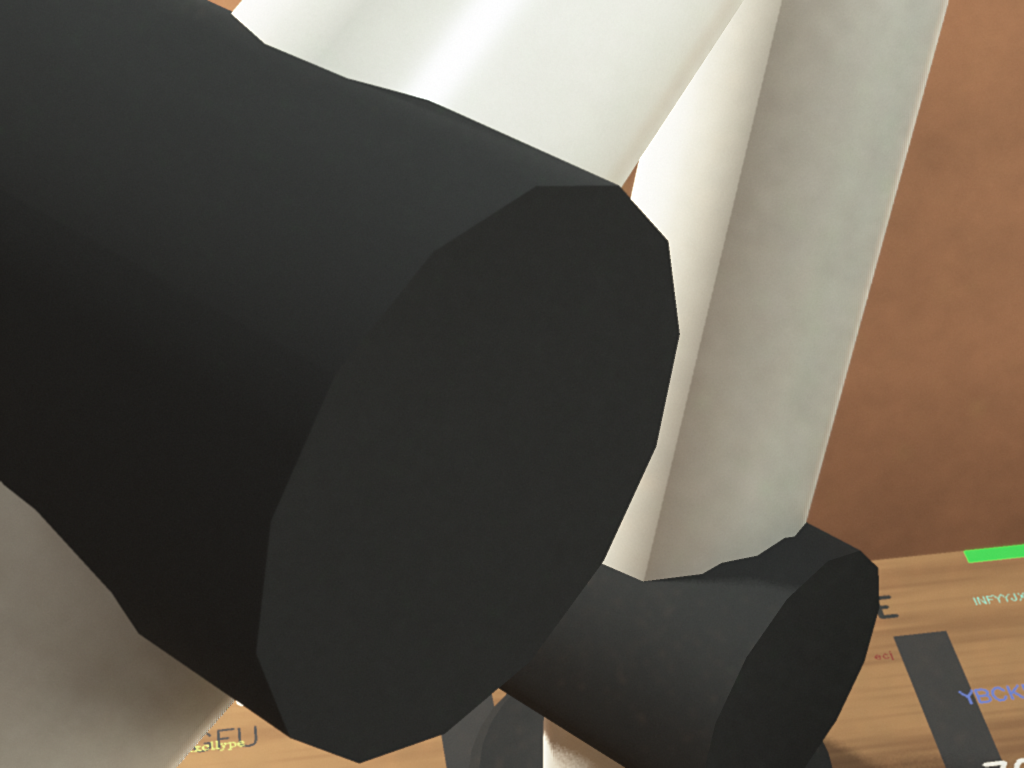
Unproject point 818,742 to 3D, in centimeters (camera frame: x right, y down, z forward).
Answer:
(10.0, 11.7, 69.0)

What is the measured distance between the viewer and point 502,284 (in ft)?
0.984

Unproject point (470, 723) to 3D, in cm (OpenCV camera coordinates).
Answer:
(-1.5, 12.7, 78.9)

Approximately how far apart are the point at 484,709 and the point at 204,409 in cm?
52.1

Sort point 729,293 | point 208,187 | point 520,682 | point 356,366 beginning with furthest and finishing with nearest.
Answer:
point 520,682, point 729,293, point 208,187, point 356,366

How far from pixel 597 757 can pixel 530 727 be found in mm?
66

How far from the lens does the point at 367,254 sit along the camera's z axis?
28.6 centimetres

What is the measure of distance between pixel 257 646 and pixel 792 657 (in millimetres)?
374

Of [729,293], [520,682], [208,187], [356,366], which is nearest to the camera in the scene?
[356,366]

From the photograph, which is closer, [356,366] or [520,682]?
[356,366]

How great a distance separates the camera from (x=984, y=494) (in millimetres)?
1258

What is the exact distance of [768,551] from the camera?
2.079 feet

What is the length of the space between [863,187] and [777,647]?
14.1 centimetres

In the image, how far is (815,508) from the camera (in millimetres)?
1244

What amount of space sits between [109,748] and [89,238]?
8.3 centimetres

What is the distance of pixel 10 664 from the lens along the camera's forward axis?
32.0cm

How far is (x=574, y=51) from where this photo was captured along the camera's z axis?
0.353 m

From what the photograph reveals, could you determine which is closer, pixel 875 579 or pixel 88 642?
pixel 88 642

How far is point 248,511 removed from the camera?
0.925 ft

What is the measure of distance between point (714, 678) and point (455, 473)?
32.1cm

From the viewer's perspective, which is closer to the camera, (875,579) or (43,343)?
(43,343)

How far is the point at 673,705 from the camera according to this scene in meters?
0.623

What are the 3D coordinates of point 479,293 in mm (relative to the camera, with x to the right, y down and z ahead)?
(-5, -13, 296)
